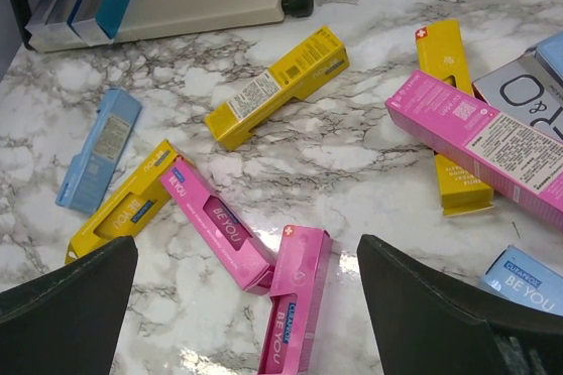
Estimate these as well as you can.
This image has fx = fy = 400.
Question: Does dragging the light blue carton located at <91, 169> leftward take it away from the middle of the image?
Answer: Yes.

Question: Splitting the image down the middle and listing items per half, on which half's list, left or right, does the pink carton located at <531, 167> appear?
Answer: Right.

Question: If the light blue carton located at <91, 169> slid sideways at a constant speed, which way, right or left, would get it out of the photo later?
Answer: Right.

